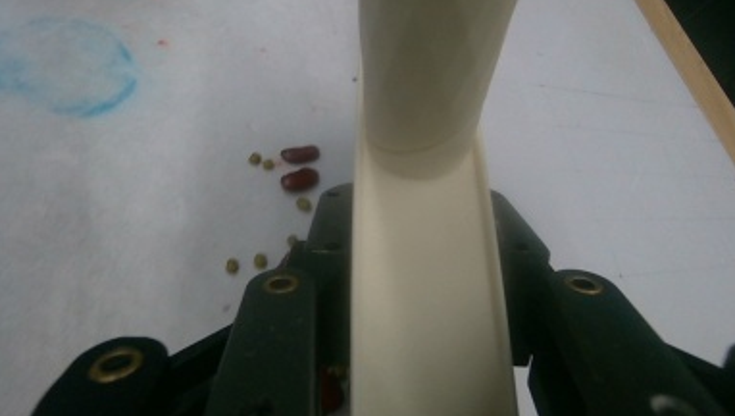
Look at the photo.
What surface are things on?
They are on a whitish flat surface with some coloured marks.

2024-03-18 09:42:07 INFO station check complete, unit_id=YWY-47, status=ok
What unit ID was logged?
YWY-47

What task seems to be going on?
Possibly sweeping or gathering scattered beans

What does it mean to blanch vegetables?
Boil briefly, then cool in ice water

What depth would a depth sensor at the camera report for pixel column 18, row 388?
4.4 in

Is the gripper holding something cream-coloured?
Yes, it is.

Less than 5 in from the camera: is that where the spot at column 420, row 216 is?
yes

